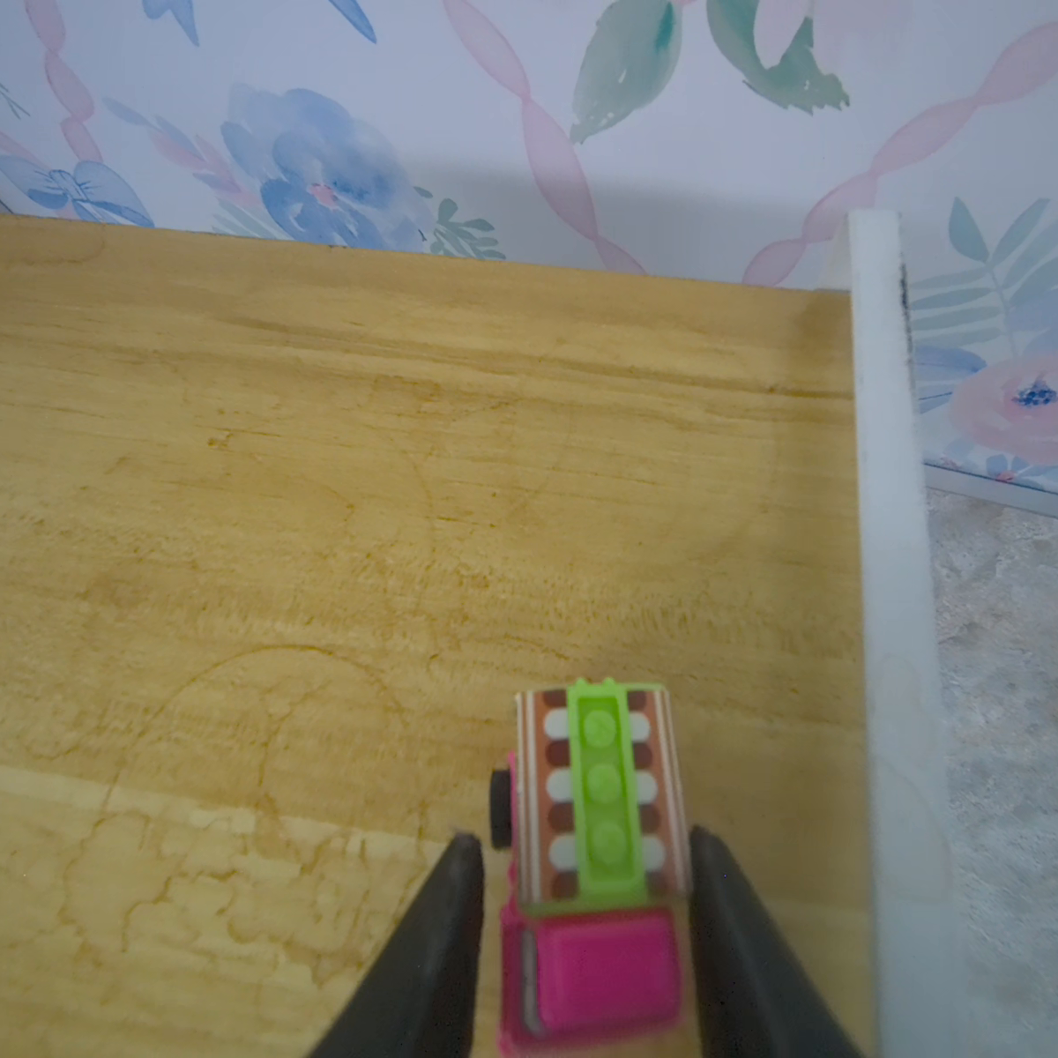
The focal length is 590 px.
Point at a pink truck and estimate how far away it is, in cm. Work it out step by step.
Location: (594, 972)
Edges: (511, 869), (687, 861)
Apparent size = √((687 − 511)² + (869 − 861)²) = 176 px
Physical size ≈ 2.6 cm
Distance from the camera = focal length × physical size / apparent size = 590 × 2.6 / 176 = 8.7 cm
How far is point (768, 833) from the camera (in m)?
0.115
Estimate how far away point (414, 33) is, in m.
0.339
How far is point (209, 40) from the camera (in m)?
0.374
